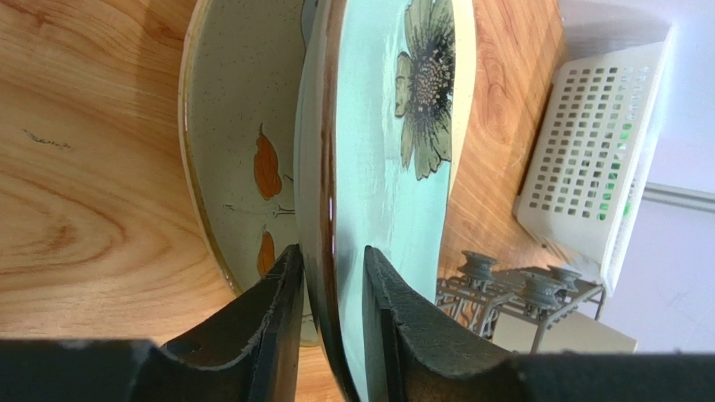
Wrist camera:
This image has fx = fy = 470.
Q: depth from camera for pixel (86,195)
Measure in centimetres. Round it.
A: 13 centimetres
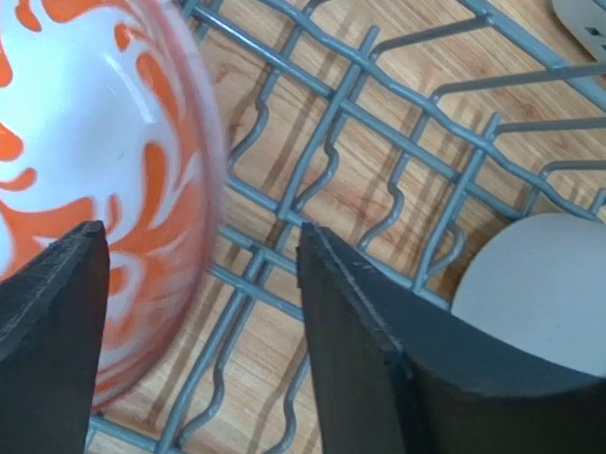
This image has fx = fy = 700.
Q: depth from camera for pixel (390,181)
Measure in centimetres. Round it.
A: 25 centimetres
